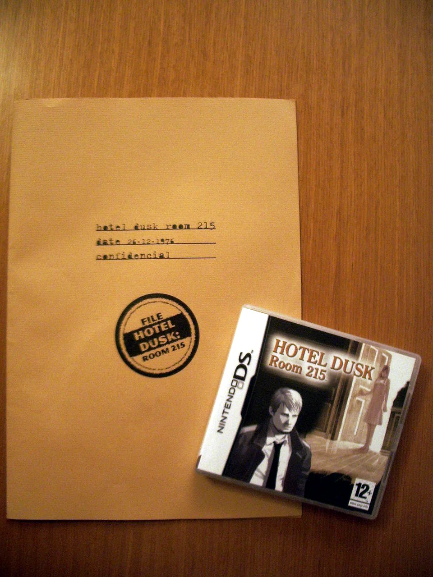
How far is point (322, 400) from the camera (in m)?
0.421
